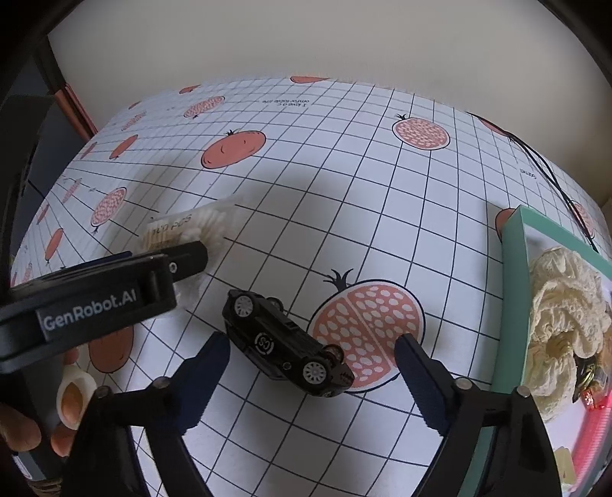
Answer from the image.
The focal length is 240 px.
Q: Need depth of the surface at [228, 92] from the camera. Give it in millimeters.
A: 290 millimeters
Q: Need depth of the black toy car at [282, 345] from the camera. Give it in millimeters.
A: 95 millimeters
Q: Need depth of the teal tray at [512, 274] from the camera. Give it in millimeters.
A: 113 millimeters
